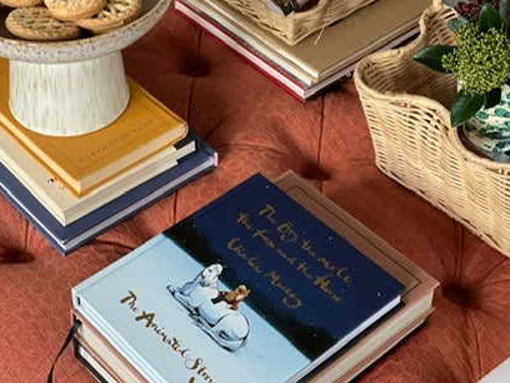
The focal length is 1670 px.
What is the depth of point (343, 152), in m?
1.742
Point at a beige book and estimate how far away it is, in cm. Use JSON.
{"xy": [320, 43], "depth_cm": 181.9}
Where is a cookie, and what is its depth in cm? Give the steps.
Position in the image: (40, 25)
Opposite edges: (6, 19), (80, 33)
Size in the image = sqrt((80 - 6)^2 + (33 - 19)^2) = 75 px
Physical size: about 7.0 cm
Depth = focal length * physical size / size in the image = 1670 * 7.0 / 75 = 155.9 cm
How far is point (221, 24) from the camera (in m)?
1.875
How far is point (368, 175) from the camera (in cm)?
171.4
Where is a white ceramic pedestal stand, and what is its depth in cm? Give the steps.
Position in the image: (69, 94)
Opposite edges: (9, 100), (128, 89)
Size in the image = sqrt((128 - 9)^2 + (100 - 89)^2) = 120 px
Physical size: about 11.6 cm
Depth = focal length * physical size / size in the image = 1670 * 11.6 / 120 = 161.4 cm
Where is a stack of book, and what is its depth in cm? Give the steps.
Position in the image: (249, 307)
Opposite edges: (76, 348), (425, 273)
Size in the image = sqrt((425 - 76)^2 + (348 - 273)^2) = 357 px
Physical size: about 32.0 cm
Depth = focal length * physical size / size in the image = 1670 * 32.0 / 357 = 149.7 cm
